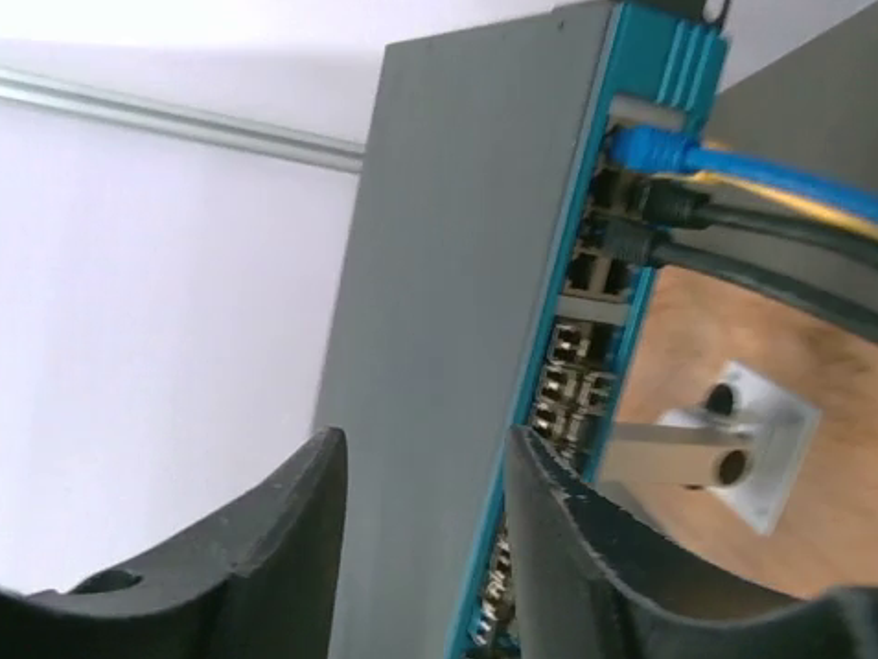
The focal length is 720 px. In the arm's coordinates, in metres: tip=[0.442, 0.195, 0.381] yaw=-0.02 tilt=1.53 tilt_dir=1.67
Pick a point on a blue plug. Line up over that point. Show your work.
Blue plug: at (658, 150)
Spot straight below the gripper: (678, 480)
Gap right in the picture: about 0.016 m, after correcting for the viewing angle (in raw pixels, the point is left of the landing spot)
Gap up in the picture: about 0.095 m
Picture right, in the arm's axes = (cos(yaw), sin(yaw)) = (cos(-0.02), sin(-0.02)) = (1.000, -0.020)
Picture up, in the arm's axes = (-sin(yaw), cos(yaw)) = (0.020, 1.000)
Move = gap right * picture right + gap up * picture up = 0.016 * (1.000, -0.020) + 0.095 * (0.020, 1.000) = (0.018, 0.095) m
New position = tip + move = (0.442, 0.195) + (0.018, 0.095) = (0.460, 0.290) m
Distance to move = sqrt(0.018^2 + 0.095^2) = 0.097 m
Lined up before moving (within 0.02 m)? 0.097 >= 0.02, so no
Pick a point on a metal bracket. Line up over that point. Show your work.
Metal bracket: at (722, 448)
Spot straight below the gripper: (678, 480)
Gap right in the picture: about -0.210 m, after correcting for the viewing angle (in raw pixels, the point is right of the landing spot)
Gap up in the picture: about 0.134 m
Picture right, in the arm's axes = (cos(yaw), sin(yaw)) = (cos(-0.02), sin(-0.02)) = (1.000, -0.020)
Picture up, in the arm's axes = (-sin(yaw), cos(yaw)) = (0.020, 1.000)
Move = gap right * picture right + gap up * picture up = -0.210 * (1.000, -0.020) + 0.134 * (0.020, 1.000) = (-0.207, 0.138) m
New position = tip + move = (0.442, 0.195) + (-0.207, 0.138) = (0.235, 0.333) m
Distance to move = sqrt((-0.207)^2 + 0.138^2) = 0.249 m
Lined up before moving (within 0.02 m)? 0.249 >= 0.02, so no
